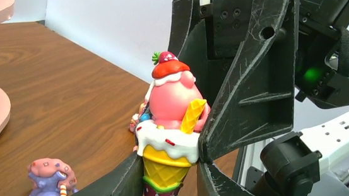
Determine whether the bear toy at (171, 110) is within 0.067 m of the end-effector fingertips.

yes

